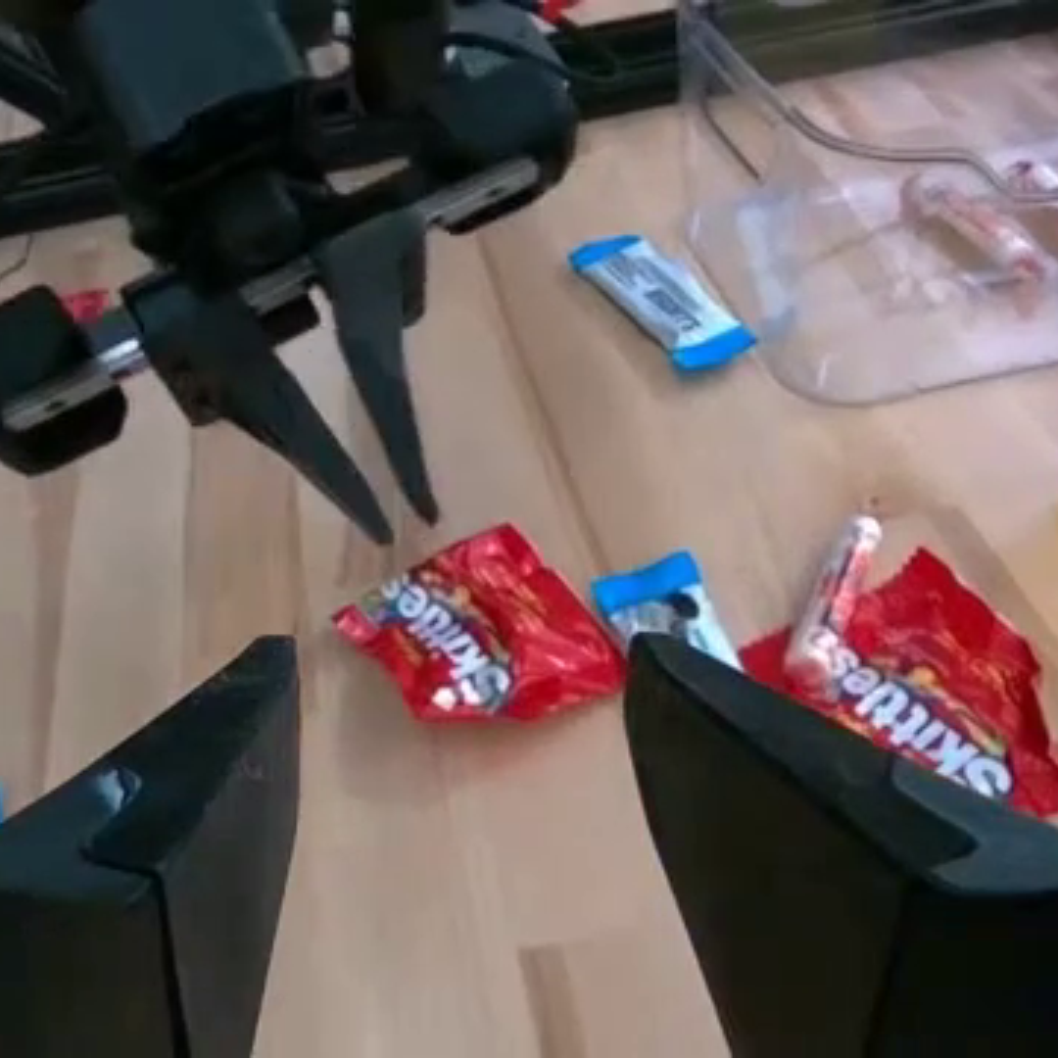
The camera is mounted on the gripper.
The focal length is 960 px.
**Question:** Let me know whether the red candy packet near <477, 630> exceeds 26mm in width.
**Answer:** Yes.

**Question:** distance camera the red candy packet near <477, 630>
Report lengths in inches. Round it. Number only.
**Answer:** 12

